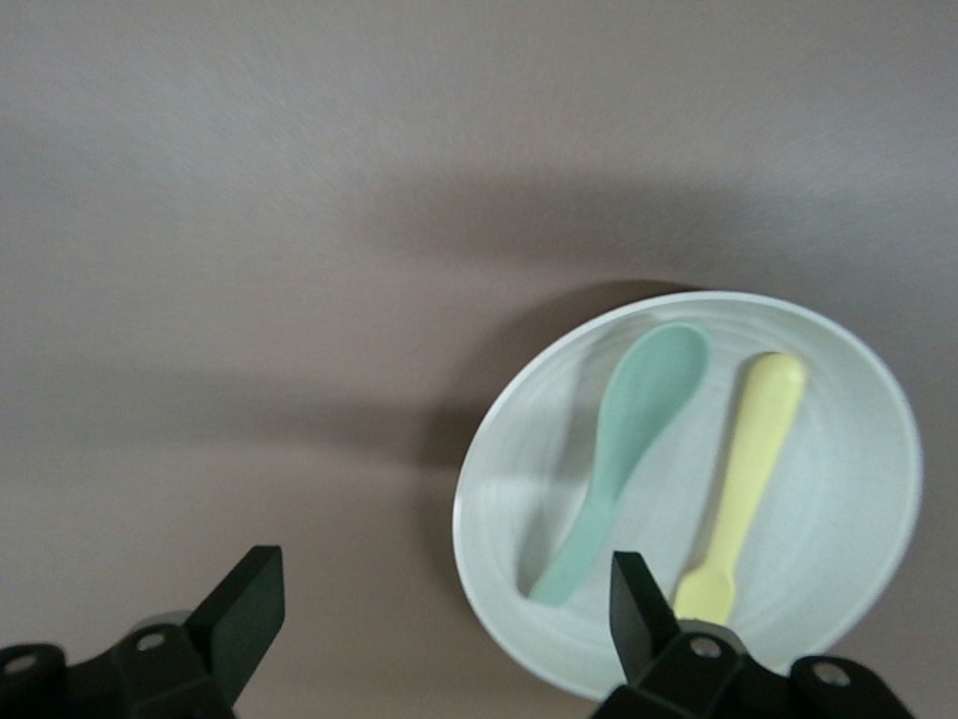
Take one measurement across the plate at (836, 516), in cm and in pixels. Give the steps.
Physical size ≈ 20.1 cm
Opposite edges: (453, 524), (919, 453)
Size in the image = √((919 - 453)² + (524 - 453)²) = 471 px
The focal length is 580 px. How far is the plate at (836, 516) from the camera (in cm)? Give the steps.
Depth = focal length · physical size / size in the image = 580 · 20.1 / 471 = 24.8 cm
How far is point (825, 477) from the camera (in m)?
0.27
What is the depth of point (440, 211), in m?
0.23
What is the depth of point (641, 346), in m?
0.23
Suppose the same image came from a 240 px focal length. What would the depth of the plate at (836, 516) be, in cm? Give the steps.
Depth = focal length · physical size / size in the image = 240 · 20.1 / 471 = 10.2 cm
